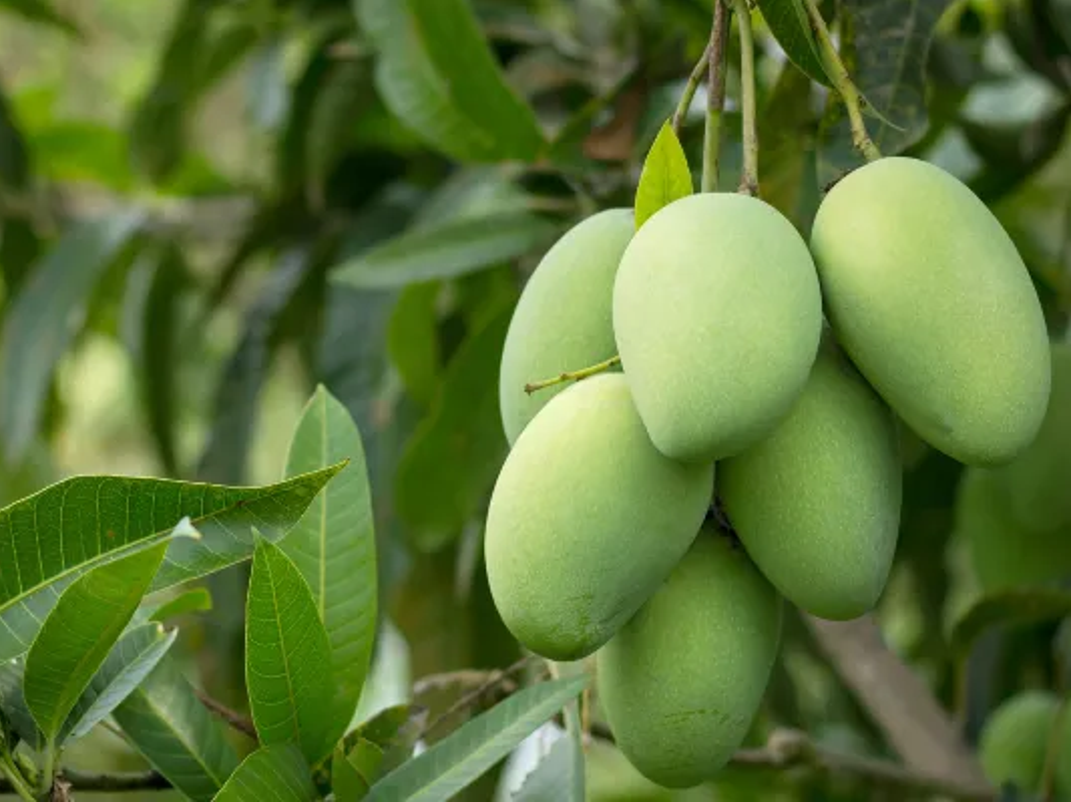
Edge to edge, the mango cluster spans 20.3 cm.
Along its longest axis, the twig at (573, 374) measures 3.3 cm.
